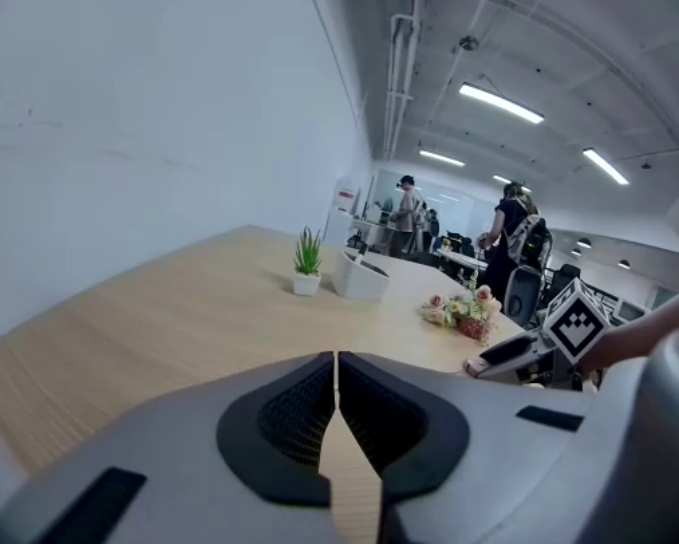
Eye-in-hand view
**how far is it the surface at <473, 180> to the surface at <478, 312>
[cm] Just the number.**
522.2

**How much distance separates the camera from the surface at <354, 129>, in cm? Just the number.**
255.4

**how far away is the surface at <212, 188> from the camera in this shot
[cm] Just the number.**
67.3

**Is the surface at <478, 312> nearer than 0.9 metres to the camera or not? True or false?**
true

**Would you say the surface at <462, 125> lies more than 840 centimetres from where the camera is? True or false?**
false

